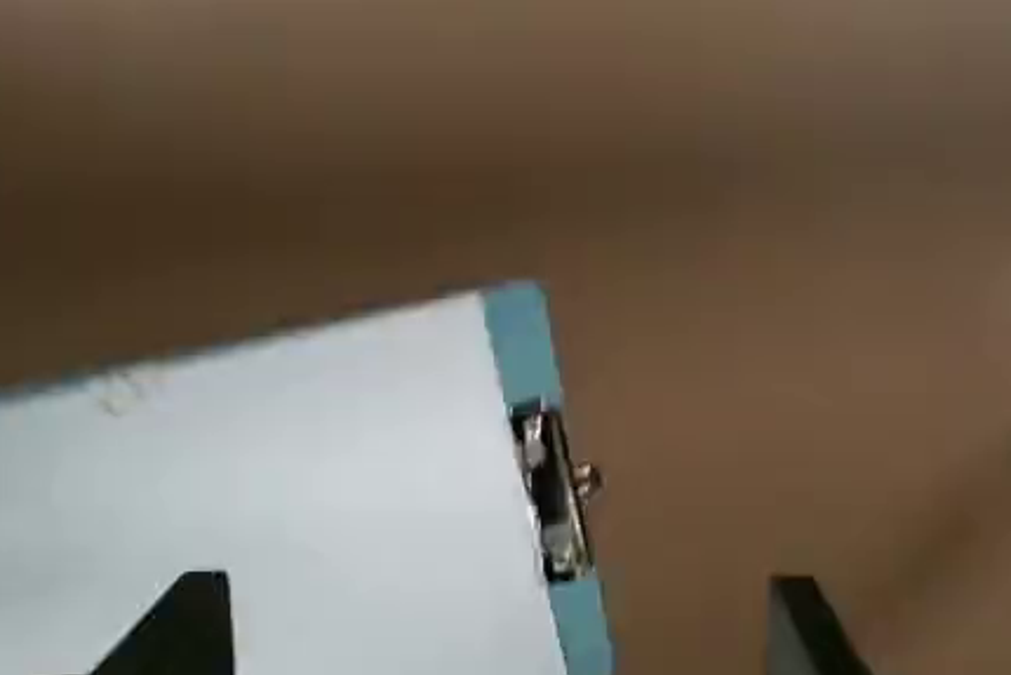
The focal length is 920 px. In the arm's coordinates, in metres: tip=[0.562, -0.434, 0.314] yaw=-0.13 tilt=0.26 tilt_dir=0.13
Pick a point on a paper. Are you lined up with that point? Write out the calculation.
Paper: pixel (327, 466)
Spot straight below the gripper: (393, 357)
Gap right in the picture ≈ -0.033 m
Gap up in the picture ≈ -0.054 m
Picture right, in the arm's axes = (cos(yaw), sin(yaw)) = (cos(-0.13), sin(-0.13)) = (0.992, -0.130)
Picture up, in the arm's axes = (-sin(yaw), cos(yaw)) = (0.130, 0.992)
Move = gap right * picture right + gap up * picture up = -0.033 * (0.992, -0.130) + (-0.054) * (0.130, 0.992) = (-0.040, -0.049) m
Target = tip + move = (0.562, -0.434) + (-0.040, -0.049) = (0.522, -0.483) m
Length of the move = sqrt((-0.040)^2 + (-0.049)^2) = 0.063 m
Lined up (within 0.02 m)? 0.063 >= 0.02, so no
